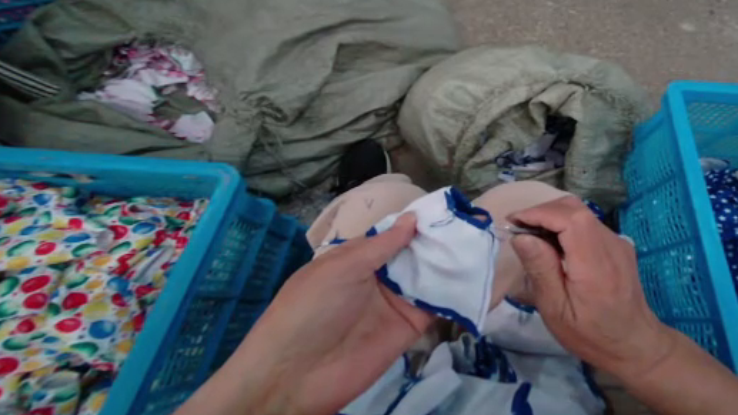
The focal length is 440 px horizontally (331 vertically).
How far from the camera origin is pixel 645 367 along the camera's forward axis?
24.4 cm

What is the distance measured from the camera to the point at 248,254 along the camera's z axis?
2.248ft

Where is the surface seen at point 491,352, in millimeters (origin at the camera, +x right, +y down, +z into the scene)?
(90, 135, 347)

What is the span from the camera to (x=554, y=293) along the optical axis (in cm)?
24.5

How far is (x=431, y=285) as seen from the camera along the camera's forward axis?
0.26 metres

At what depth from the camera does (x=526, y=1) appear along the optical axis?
1.09 meters

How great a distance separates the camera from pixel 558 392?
0.32m

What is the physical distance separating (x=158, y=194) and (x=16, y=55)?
60.0cm

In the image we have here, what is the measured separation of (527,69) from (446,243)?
1.976ft

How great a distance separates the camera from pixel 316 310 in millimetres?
235

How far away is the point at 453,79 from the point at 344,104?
236 mm

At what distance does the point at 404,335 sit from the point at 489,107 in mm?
541

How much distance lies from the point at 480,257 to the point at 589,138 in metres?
0.50

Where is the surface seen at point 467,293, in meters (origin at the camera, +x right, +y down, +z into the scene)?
(0.054, 0.060, 0.252)

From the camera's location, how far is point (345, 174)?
959 mm

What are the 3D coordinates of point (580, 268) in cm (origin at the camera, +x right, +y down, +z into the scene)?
(11.0, 4.4, 22.8)

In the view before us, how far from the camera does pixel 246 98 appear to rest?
83.6 centimetres
